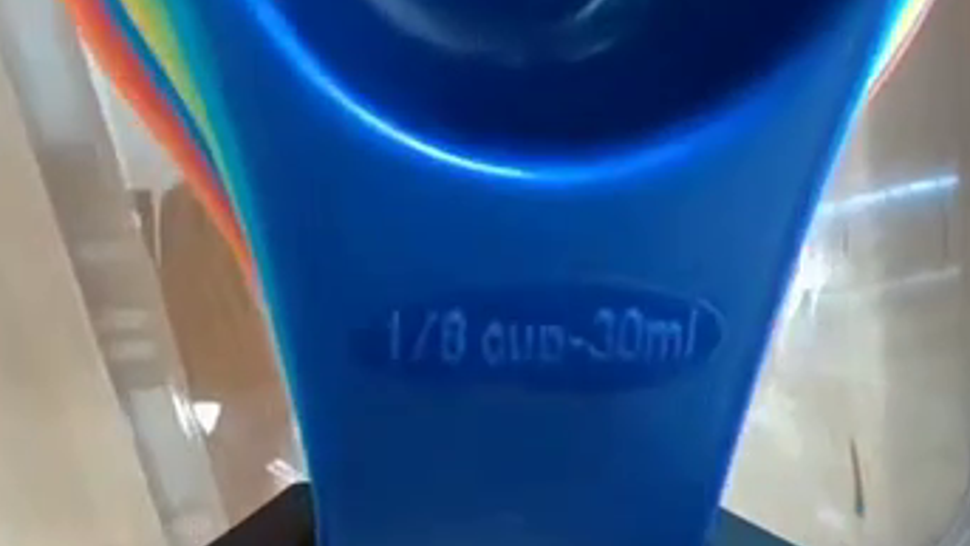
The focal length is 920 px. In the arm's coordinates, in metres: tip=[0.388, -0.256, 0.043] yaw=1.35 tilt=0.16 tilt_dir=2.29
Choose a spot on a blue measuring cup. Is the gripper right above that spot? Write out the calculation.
Blue measuring cup: at (530, 388)
Where the gripper would land: (494, 518)
Offset right in the picture ≈ -0.006 m (measured in the arm's xy plane; from this camera angle, the point appears right of the landing spot)
Offset up in the picture ≈ 0.026 m
Picture right, in the arm's axes = (cos(yaw), sin(yaw)) = (cos(1.35), sin(1.35)) = (0.219, 0.976)
Picture up, in the arm's axes = (-sin(yaw), cos(yaw)) = (-0.976, 0.219)
Move = offset right × picture right + offset up × picture up = -0.006 × (0.219, 0.976) + 0.026 × (-0.976, 0.219) = (-0.027, 0.000) m
Goal = tip + move = (0.388, -0.256) + (-0.027, 0.000) = (0.361, -0.256) m
Distance to move = √((-0.027)² + 0.000²) = 0.027 m
Lined up (within 0.02 m)? 0.027 ≥ 0.02, so no
